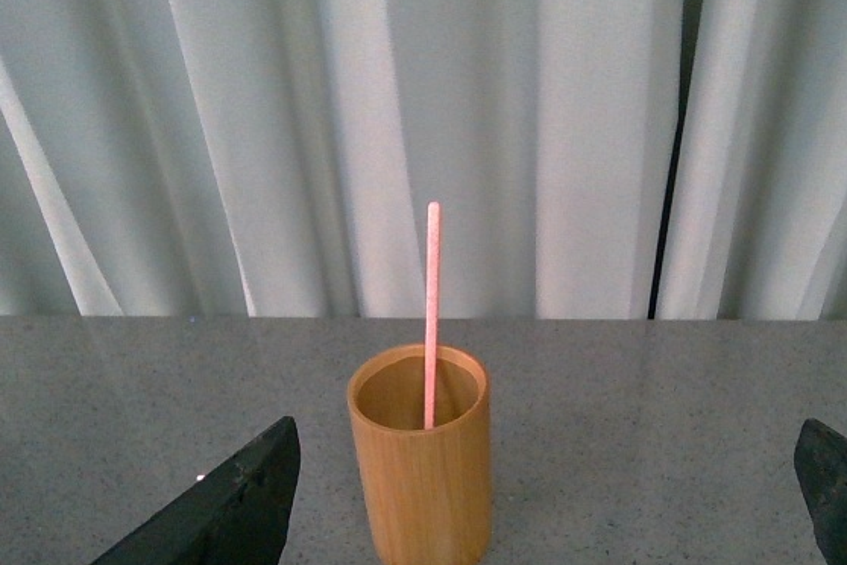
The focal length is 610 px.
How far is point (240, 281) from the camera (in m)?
0.66
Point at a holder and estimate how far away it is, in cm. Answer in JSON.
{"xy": [421, 482], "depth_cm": 32.9}
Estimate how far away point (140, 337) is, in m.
0.63
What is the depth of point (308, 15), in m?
0.54
